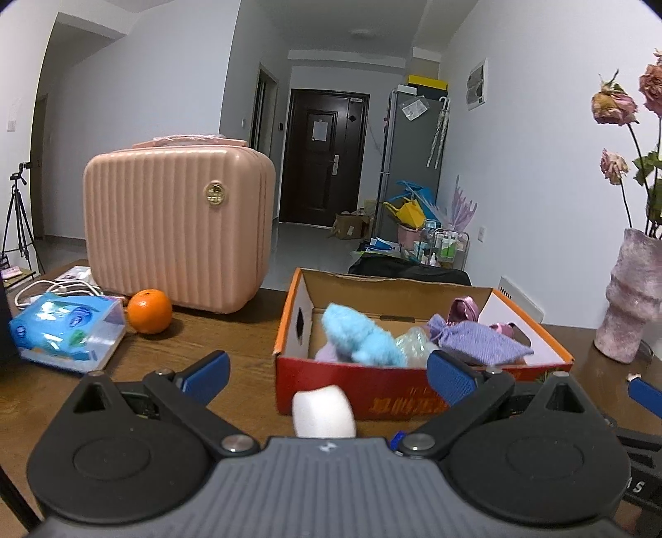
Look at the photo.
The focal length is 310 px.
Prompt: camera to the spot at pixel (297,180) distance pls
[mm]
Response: About 4529 mm.

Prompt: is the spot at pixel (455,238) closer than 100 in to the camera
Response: Yes.

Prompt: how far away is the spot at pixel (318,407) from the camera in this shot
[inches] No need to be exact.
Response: About 8 in.

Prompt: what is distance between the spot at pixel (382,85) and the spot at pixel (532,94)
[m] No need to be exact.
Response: About 3.47 m.

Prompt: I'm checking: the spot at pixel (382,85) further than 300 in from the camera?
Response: No.

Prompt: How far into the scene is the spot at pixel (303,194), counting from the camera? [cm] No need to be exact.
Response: About 459 cm.

